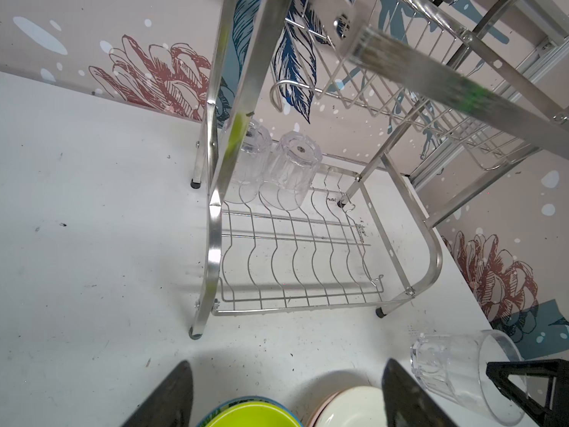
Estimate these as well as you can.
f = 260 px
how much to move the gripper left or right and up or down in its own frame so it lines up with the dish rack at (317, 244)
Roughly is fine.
Right 6cm / down 16cm.
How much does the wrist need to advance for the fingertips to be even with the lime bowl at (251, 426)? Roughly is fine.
6cm.
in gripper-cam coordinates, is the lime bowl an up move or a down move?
Down.
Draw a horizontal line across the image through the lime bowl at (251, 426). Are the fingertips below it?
No.
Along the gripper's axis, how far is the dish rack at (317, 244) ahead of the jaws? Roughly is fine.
35cm.
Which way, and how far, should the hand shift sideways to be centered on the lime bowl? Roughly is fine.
Left 3cm.
